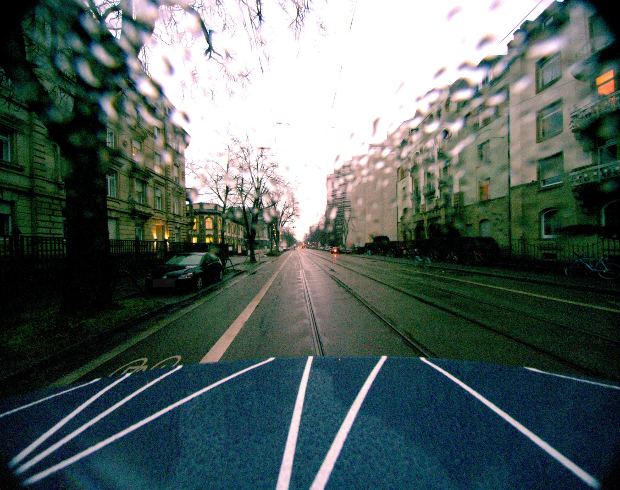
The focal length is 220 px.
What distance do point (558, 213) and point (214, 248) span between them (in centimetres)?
2870

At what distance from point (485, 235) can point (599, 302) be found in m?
16.6

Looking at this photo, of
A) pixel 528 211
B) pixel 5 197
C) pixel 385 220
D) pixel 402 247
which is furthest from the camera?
pixel 385 220

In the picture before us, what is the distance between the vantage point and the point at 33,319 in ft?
15.4

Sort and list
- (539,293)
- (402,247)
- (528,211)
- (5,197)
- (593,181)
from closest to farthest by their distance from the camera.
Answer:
(539,293) → (5,197) → (593,181) → (528,211) → (402,247)

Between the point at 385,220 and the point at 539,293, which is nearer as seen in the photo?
the point at 539,293

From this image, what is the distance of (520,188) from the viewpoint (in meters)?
16.7

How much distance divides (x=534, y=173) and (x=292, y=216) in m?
46.3

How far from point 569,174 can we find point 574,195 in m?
2.24

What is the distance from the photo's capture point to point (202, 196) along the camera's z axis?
13.2 m

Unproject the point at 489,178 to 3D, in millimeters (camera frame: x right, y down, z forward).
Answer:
(16099, -6185, 19664)

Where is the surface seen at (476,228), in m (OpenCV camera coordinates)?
(16.02, -1.87, 21.06)

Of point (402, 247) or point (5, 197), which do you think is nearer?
point (5, 197)

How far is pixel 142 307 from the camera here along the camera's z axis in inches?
232

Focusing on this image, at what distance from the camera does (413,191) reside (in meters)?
31.6

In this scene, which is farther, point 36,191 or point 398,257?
point 398,257

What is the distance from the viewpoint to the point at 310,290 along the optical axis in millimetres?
8163

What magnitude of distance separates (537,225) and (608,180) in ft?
13.2

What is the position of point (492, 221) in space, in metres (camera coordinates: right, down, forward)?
(16.13, -2.34, 19.36)

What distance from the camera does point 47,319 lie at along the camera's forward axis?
4.62m

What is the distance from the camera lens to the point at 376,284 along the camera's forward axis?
8959 millimetres

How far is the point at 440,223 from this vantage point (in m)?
23.2

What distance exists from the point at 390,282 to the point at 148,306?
8.64m
